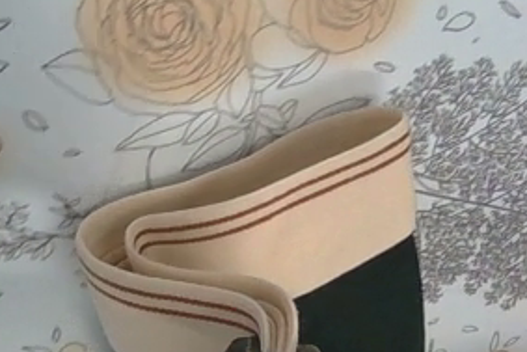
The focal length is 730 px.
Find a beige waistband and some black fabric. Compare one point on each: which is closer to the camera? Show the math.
Beige waistband: at (198, 263), depth ≈ 17.2 cm
Black fabric: at (364, 319), depth ≈ 22.1 cm
Depths: 17.2 < 22.1
Answer: beige waistband
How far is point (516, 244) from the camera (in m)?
0.244
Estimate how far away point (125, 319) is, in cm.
16.5
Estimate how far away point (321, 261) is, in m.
0.187
